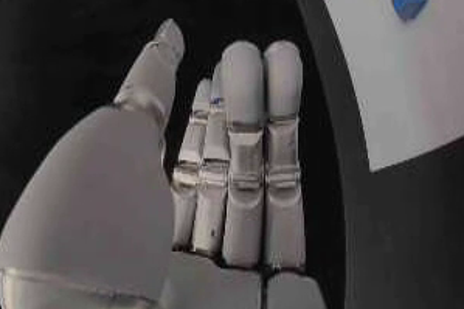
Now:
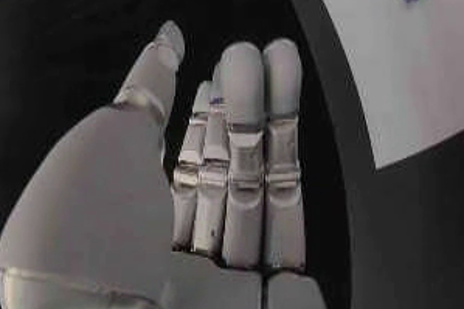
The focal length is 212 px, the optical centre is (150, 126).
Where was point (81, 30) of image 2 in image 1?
[88, 22]
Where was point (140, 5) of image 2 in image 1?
out of view
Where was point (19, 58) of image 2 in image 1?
[26, 48]
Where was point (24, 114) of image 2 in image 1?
[30, 103]
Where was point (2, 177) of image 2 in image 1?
[8, 165]
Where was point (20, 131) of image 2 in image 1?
[27, 120]
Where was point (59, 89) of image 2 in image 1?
[66, 80]
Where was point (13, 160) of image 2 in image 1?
[19, 149]
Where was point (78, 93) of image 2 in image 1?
[85, 85]
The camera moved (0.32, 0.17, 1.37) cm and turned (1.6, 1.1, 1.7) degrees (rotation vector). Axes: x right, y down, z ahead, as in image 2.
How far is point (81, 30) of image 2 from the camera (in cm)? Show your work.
Same point in image 1: (88, 22)
Lens distortion: too large to triangulate
Depth: about 85.6 cm
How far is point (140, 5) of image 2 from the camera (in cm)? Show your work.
Same point in image 1: out of view, so can't triangulate
Depth: about 78.8 cm
